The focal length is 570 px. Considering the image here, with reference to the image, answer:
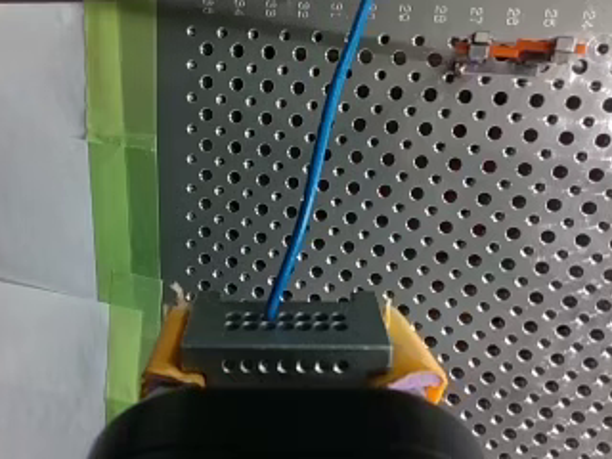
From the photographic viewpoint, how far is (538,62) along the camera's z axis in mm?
338

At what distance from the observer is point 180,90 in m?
0.375

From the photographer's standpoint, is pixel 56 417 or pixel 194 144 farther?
pixel 56 417

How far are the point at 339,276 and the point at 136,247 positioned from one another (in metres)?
0.147

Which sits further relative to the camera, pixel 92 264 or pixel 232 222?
pixel 92 264

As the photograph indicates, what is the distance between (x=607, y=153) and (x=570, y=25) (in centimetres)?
7.6

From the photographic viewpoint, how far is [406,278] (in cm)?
39.3

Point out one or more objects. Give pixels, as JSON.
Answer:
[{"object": "blue cable", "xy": [305, 201]}, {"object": "black connector", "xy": [285, 349]}]

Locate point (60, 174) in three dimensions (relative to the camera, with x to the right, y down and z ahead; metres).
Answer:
(-0.175, -0.039, 0.405)

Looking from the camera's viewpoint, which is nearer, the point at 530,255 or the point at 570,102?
the point at 570,102

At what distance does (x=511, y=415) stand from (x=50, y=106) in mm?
380

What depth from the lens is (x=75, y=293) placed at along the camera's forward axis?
42.7 cm

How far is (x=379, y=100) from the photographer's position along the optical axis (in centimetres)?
35.8

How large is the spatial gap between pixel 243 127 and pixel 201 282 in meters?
0.115

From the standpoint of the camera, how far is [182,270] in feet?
1.337

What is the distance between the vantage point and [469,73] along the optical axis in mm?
346

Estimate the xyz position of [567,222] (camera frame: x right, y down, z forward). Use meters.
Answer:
(0.159, -0.004, 0.362)

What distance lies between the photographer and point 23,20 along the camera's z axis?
38.2 centimetres
